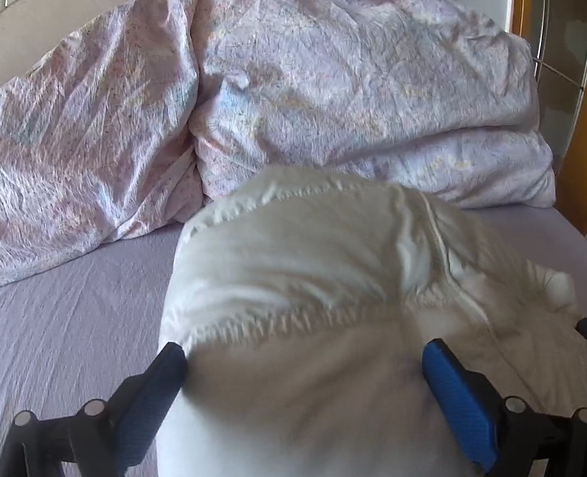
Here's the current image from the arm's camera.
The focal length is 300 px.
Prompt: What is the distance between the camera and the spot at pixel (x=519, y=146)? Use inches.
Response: 13.7 inches

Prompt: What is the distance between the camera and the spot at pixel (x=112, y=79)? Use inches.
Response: 10.1 inches

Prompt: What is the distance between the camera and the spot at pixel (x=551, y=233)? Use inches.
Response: 12.9 inches

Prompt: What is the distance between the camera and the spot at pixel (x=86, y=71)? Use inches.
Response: 9.6 inches

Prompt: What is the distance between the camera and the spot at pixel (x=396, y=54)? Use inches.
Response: 11.0 inches

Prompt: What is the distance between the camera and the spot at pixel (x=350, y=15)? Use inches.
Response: 10.8 inches

